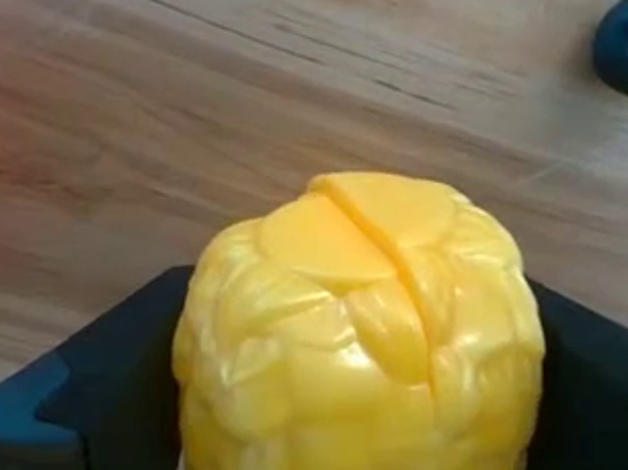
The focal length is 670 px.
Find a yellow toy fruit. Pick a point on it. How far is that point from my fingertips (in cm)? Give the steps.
Where the fingertips would meet: pixel (342, 292), depth: about 10.9 cm
Yellow toy fruit: pixel (358, 341), depth: about 7.5 cm
Forward = object depth - fingertip depth = 7.5 - 10.9 = -3.4 cm
Right of the fingertips: about -0.1 cm
Down from the fingertips: about 0.0 cm
Distance = sqrt(forward^2 + right^2 + down^2) = sqrt((-3.4)^2 + (-0.1)^2 + 0.0^2) = 3.4 cm
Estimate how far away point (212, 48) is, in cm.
10.1
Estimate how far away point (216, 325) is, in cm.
7.9
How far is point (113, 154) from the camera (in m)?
0.103
